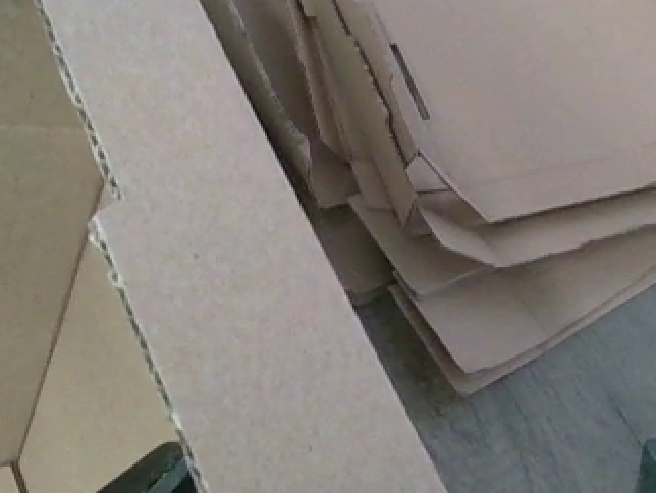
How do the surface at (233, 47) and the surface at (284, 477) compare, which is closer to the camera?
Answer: surface at (284, 477)
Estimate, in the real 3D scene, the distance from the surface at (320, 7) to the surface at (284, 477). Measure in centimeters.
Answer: 34.3
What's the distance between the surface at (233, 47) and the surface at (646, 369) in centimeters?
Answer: 24.1
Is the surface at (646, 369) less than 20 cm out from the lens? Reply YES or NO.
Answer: NO.
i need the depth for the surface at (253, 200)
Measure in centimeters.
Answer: 10.2
